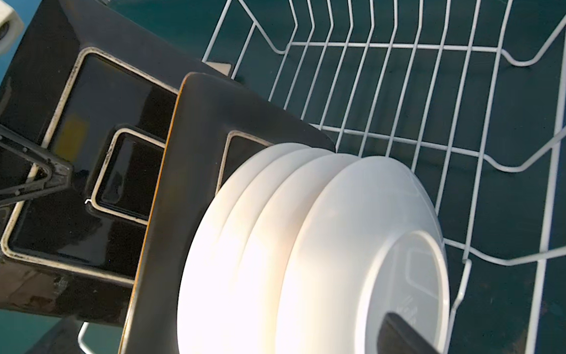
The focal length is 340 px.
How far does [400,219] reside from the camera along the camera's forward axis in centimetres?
24.4

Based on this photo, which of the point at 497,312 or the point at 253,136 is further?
the point at 497,312

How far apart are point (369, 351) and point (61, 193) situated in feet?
0.699

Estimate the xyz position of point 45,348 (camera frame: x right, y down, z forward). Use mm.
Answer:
(-56, 38, 74)

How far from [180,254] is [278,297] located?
6.8 centimetres

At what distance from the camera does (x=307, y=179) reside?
22.8cm

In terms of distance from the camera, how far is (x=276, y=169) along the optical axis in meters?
0.234

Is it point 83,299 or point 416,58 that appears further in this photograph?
point 416,58

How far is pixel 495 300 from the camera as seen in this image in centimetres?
32.7

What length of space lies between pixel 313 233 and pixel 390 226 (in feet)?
0.190

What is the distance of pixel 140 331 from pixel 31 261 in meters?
0.086

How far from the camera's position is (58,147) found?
20.5cm

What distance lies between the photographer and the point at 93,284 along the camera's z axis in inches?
9.01

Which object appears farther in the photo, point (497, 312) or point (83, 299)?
point (497, 312)

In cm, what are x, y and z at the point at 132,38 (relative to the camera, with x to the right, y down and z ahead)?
(-11.4, -9.8, 23.2)

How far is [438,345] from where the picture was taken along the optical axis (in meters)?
0.279

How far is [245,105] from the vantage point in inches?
9.71
